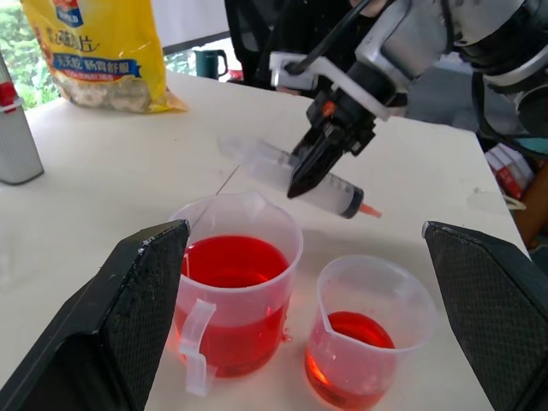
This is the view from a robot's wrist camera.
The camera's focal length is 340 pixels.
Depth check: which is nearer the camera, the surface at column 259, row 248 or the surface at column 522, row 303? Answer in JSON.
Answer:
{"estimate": "surface at column 522, row 303"}
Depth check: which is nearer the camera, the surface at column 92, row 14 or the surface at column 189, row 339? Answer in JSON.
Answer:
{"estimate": "surface at column 189, row 339"}
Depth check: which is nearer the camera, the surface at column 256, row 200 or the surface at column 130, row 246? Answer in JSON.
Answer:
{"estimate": "surface at column 130, row 246"}
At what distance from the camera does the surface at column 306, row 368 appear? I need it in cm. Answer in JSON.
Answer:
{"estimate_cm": 24.8}
